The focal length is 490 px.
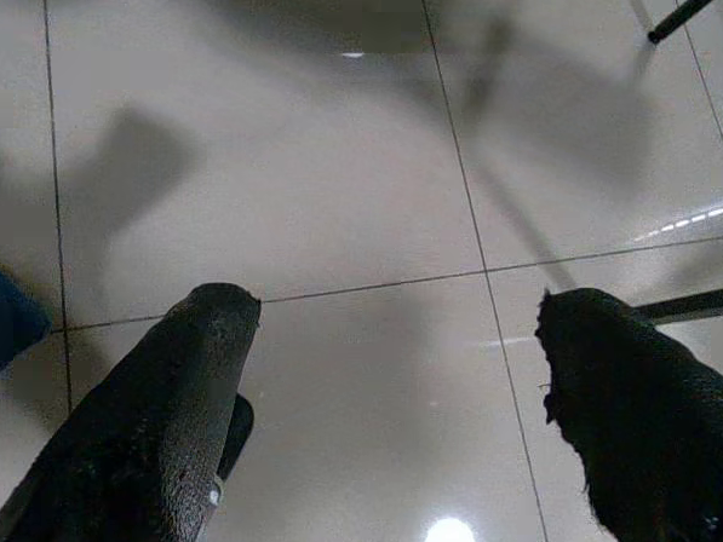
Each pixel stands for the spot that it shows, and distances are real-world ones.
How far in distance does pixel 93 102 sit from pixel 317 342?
1.478ft

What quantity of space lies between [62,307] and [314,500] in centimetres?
39.4

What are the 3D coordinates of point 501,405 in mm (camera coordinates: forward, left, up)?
(685, -198, -191)

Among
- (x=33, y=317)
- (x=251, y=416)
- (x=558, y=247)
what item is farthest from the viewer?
(x=558, y=247)

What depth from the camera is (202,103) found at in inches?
27.13

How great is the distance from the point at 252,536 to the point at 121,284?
35.1cm

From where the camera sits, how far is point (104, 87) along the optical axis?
0.656m

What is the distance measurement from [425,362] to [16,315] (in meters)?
0.479

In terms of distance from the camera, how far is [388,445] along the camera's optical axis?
0.640 meters

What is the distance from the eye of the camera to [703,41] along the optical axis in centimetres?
91.9

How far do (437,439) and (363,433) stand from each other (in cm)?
10.3

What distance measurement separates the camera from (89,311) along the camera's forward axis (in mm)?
597

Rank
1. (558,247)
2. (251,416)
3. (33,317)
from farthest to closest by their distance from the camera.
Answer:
(558,247) → (251,416) → (33,317)

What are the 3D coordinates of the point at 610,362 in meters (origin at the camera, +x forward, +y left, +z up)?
(0.079, -0.041, -0.015)

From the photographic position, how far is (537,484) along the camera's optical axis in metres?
0.675

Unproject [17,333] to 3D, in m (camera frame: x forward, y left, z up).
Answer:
(0.459, 0.331, -0.060)

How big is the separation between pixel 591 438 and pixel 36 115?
2.500 ft

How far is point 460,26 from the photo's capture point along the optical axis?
0.831 m

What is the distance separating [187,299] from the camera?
0.092 meters

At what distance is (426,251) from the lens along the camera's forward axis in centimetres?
71.3

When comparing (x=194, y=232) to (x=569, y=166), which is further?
(x=569, y=166)

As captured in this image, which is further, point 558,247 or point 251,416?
point 558,247

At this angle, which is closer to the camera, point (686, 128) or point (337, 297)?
point (337, 297)
